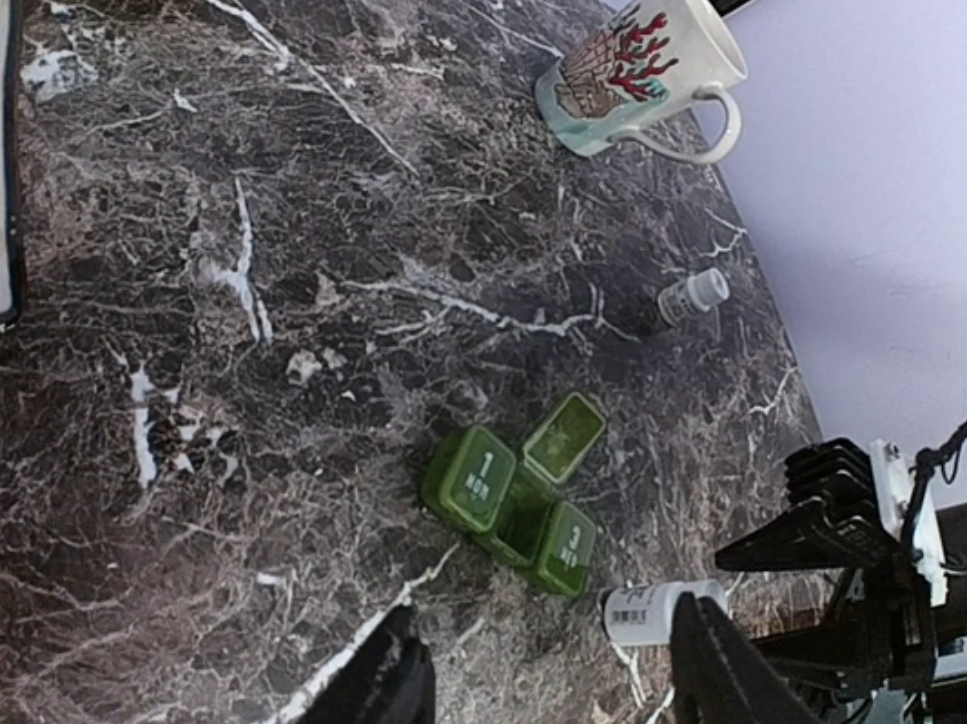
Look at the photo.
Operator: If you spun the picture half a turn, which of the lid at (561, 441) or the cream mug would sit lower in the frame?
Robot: the cream mug
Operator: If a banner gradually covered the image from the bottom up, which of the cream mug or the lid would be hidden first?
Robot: the lid
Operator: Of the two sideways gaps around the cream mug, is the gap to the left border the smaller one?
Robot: no
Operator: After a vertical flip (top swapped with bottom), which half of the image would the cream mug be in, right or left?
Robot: right
